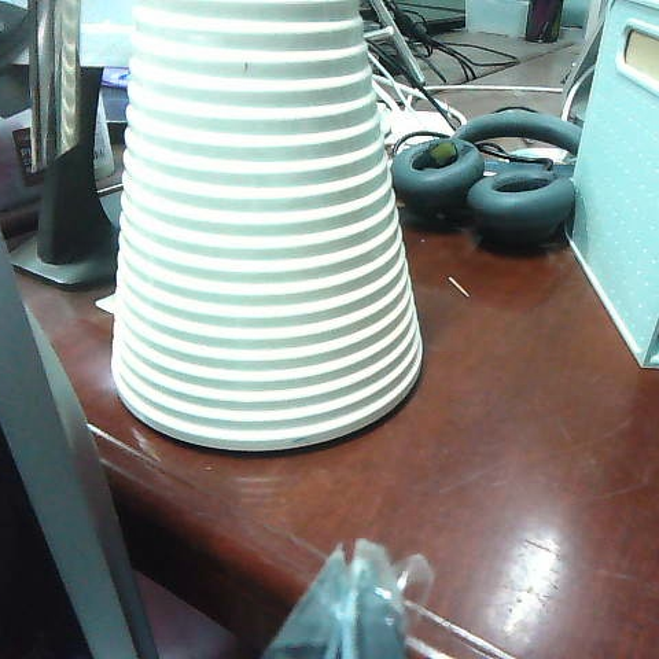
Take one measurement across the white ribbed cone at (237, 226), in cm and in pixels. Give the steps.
Real size ~ 13.0 cm
Edge pixels: (120, 226), (398, 226)
Size in the image = 398 - 120 = 278 px
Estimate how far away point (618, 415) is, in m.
0.34
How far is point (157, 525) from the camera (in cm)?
27.0
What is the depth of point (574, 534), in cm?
26.5
